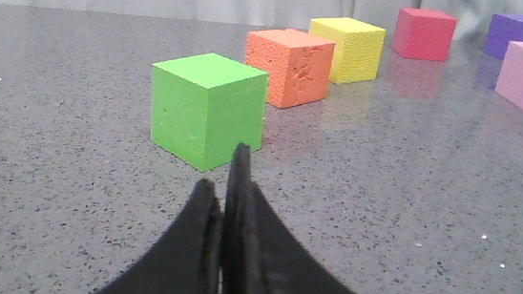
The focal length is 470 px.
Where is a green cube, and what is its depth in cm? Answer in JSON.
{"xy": [208, 95], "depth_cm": 29.9}
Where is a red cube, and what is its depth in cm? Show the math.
Location: (425, 31)
Endpoints: (396, 28), (451, 40)
Apparent size = √((451 - 396)² + (40 - 28)²) = 56 px
Real size ≈ 7.5 cm
Distance from the camera = focal length · real size / apparent size = 470 · 7.5 / 56 = 62.9 cm
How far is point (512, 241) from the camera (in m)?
0.276
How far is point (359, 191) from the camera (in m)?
0.313
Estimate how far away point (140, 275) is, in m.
0.074
